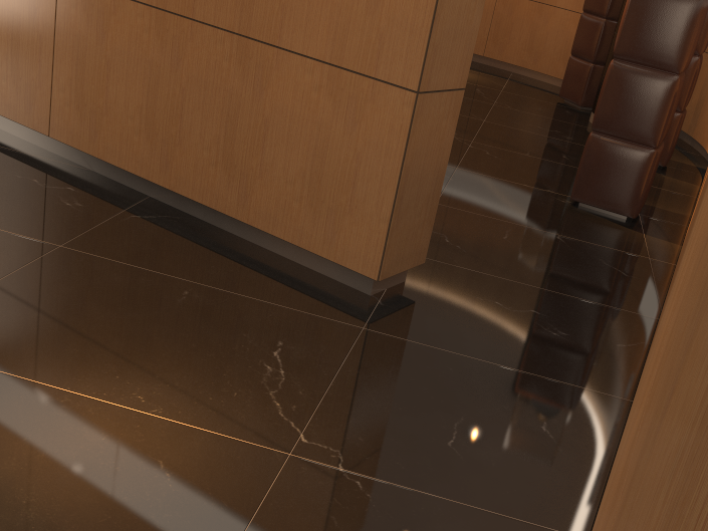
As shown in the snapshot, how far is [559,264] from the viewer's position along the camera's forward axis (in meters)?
4.85

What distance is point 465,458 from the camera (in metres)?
2.87

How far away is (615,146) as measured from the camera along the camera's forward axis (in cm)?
582

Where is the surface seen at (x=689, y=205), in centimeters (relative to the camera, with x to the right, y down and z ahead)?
(258, -47, 673)

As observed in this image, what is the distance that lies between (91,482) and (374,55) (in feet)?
6.65

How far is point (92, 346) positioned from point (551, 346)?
1.89 metres

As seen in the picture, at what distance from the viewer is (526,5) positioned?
11371 millimetres

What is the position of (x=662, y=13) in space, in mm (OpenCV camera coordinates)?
(1922, -1573, 5479)

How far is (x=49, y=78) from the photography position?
478 cm

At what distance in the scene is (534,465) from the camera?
2.91 metres

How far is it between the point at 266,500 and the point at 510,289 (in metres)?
2.19

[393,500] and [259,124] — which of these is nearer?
[393,500]

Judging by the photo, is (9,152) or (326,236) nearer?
(326,236)

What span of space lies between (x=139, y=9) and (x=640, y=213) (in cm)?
368

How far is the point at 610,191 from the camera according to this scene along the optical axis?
5.90 metres

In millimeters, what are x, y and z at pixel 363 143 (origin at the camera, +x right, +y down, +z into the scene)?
(39, -513, 3752)

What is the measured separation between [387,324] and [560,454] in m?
1.00

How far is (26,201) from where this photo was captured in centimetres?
425

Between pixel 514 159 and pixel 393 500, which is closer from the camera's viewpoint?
pixel 393 500

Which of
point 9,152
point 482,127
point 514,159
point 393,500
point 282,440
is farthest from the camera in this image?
point 482,127

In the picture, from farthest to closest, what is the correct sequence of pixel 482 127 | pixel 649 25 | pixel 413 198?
pixel 482 127, pixel 649 25, pixel 413 198

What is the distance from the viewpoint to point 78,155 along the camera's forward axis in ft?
16.0

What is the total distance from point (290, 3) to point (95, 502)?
7.51ft
